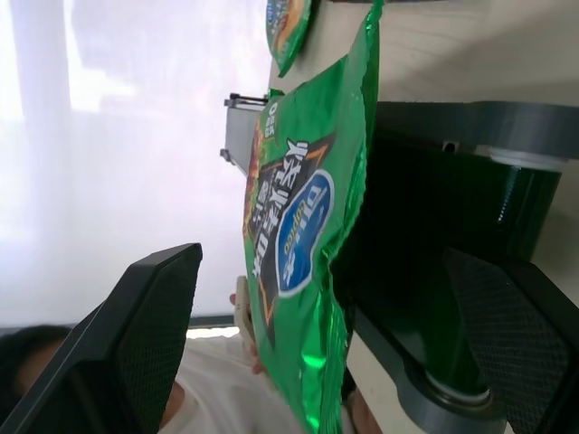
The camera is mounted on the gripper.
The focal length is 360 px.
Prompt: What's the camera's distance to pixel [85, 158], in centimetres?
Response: 82.1 cm

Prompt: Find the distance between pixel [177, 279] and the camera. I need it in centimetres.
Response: 8.5 cm

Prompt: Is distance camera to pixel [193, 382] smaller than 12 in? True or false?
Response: false

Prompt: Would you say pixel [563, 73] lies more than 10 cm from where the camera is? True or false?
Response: true

